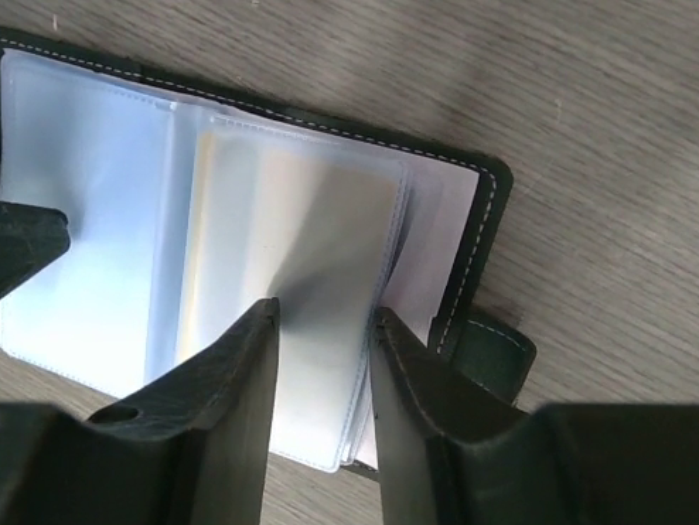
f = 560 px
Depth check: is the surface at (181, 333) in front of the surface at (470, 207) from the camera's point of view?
No
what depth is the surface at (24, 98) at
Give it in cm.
Roughly 15.1 cm from the viewpoint.
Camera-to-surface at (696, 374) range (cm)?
14.1 cm from the camera.
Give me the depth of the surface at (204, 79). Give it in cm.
Somewhere near 14.5 cm.
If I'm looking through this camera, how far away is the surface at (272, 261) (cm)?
Around 15.0 cm.
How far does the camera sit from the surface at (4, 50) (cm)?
Estimated at 15.1 cm.
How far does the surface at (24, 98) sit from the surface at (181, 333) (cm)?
It comes to 8.0 cm.
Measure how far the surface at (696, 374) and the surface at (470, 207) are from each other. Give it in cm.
Looks like 7.1 cm.
